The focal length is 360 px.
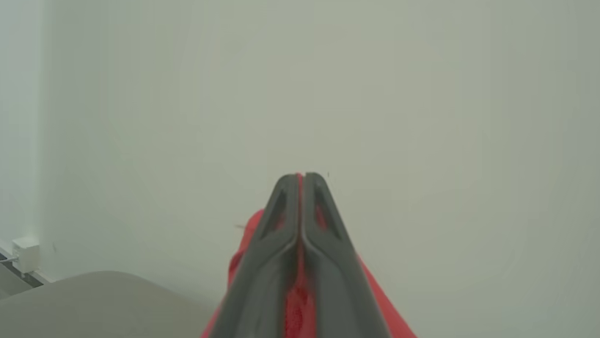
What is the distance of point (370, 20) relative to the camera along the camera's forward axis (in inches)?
23.13

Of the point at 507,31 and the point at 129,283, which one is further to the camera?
the point at 129,283

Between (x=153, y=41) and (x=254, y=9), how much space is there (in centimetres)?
28.3

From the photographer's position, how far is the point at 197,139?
2.566 ft

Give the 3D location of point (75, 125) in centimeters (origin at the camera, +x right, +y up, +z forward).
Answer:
(-61.6, 12.0, 100.3)

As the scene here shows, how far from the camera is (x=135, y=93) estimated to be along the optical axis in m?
0.877

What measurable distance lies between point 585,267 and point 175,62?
830 millimetres

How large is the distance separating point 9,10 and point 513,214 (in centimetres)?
144.4

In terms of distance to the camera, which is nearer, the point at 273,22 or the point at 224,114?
the point at 273,22

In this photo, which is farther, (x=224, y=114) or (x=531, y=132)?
(x=224, y=114)

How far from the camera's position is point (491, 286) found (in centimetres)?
50.3

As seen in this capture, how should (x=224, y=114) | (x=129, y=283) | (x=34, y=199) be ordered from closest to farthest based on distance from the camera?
(x=129, y=283), (x=224, y=114), (x=34, y=199)

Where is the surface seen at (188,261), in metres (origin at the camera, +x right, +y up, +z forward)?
(-0.246, -0.204, 0.800)

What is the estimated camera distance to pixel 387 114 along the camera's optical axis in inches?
22.80

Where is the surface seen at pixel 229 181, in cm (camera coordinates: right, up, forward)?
(-14.3, -2.4, 74.3)

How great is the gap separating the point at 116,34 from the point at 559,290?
1.046 meters

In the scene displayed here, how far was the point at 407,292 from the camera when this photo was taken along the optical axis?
56.4cm

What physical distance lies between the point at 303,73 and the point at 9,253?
3.708 feet

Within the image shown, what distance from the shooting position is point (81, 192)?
0.996 meters

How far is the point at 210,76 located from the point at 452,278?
0.597m

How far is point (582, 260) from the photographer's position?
0.448m

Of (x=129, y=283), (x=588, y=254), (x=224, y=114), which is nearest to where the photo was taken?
(x=588, y=254)

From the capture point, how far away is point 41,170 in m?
1.093
